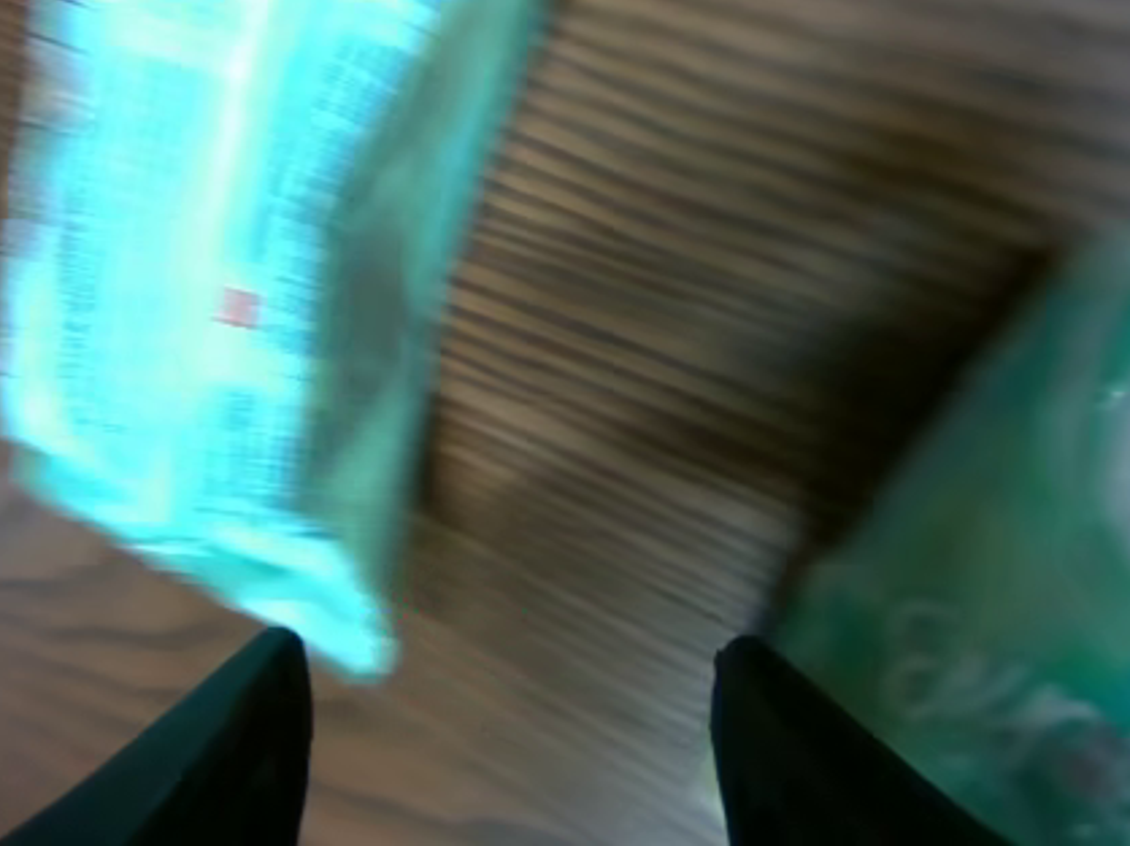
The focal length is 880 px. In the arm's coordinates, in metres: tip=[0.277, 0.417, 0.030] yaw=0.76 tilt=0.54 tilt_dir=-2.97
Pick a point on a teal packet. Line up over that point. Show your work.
Teal packet: pixel (290, 20)
Going straight down, the gripper lands at: (637, 560)
Gap right in the picture ~ -0.042 m
Gap up in the picture ~ 0.075 m
Picture right, in the arm's axes = (cos(yaw), sin(yaw)) = (cos(0.76), sin(0.76)) = (0.725, 0.689)
Picture up, in the arm's axes = (-sin(yaw), cos(yaw)) = (-0.689, 0.725)
Move = gap right * picture right + gap up * picture up = -0.042 * (0.725, 0.689) + 0.075 * (-0.689, 0.725) = (-0.082, 0.025) m
Goal = tip + move = (0.277, 0.417) + (-0.082, 0.025) = (0.195, 0.442) m
Length of the move = sqrt((-0.082)**2 + 0.025**2) = 0.086 m
Lined up before the move (within 0.02 m)? 0.086 >= 0.02, so no
